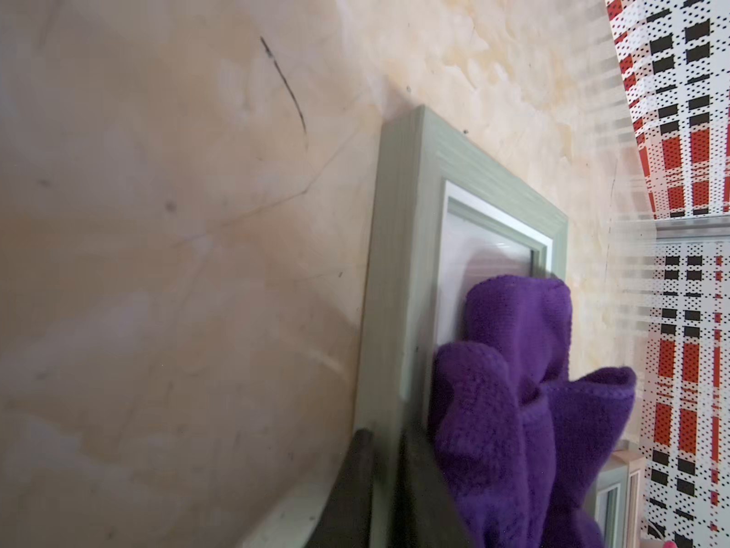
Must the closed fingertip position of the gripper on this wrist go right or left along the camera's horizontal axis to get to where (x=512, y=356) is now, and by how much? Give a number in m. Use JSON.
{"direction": "right", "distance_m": 0.049}

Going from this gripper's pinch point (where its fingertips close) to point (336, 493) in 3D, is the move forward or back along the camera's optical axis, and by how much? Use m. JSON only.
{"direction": "back", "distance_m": 0.027}

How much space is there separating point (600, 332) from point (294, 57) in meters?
0.356

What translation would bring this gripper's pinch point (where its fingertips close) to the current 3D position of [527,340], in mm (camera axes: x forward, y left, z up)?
(29, -62, 23)

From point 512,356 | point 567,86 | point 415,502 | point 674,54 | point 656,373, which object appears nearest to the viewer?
point 415,502

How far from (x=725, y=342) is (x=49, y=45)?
34.72 inches

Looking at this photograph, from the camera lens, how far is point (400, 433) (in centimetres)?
8.9

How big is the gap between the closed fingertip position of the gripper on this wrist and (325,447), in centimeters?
1.8

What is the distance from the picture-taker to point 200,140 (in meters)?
0.073

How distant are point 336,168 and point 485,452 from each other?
8.7 cm

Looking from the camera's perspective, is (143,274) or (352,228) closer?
(143,274)

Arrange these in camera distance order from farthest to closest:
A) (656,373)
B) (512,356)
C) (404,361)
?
(656,373), (512,356), (404,361)

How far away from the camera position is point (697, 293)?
0.575 meters

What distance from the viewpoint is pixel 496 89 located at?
0.155 metres

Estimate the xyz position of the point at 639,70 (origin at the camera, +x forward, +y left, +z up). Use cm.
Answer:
(39.9, -38.4, 26.6)

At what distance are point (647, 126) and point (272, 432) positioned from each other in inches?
26.17

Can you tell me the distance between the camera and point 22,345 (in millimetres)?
57

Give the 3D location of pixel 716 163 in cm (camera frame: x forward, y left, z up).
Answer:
(47.1, -59.0, 17.4)

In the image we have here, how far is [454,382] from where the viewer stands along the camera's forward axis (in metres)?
0.090

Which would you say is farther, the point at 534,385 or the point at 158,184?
the point at 534,385

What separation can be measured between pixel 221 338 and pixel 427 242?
0.065m

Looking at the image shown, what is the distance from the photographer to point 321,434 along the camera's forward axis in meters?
0.095

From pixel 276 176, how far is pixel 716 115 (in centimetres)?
66.5

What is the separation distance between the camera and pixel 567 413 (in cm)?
12.3

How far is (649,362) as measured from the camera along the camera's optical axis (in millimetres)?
596

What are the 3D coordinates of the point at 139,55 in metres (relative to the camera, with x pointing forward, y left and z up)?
(0.066, 0.046, 0.042)
